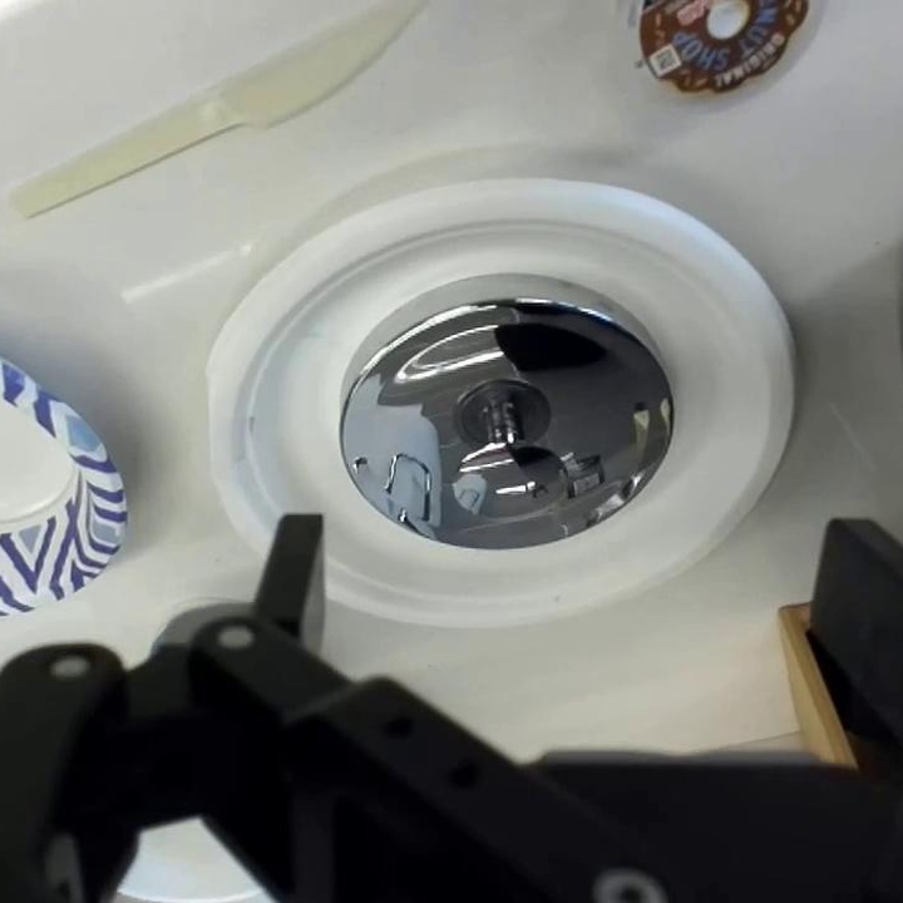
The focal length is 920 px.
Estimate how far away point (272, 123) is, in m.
0.285
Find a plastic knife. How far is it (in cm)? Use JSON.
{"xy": [232, 117], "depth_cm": 28.4}
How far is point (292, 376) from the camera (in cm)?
34.6
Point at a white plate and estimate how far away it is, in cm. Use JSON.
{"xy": [281, 414], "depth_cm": 35.8}
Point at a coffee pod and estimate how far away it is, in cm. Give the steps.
Location: (696, 49)
Edge pixels: (640, 47), (786, 47)
Size in the image = 786 − 640 = 146 px
Real size ≈ 3.6 cm
Depth = focal length × real size / size in the image = 920 × 3.6 / 146 = 22.7 cm
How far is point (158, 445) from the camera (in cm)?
37.7
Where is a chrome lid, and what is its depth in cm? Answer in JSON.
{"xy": [507, 458], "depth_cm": 37.5}
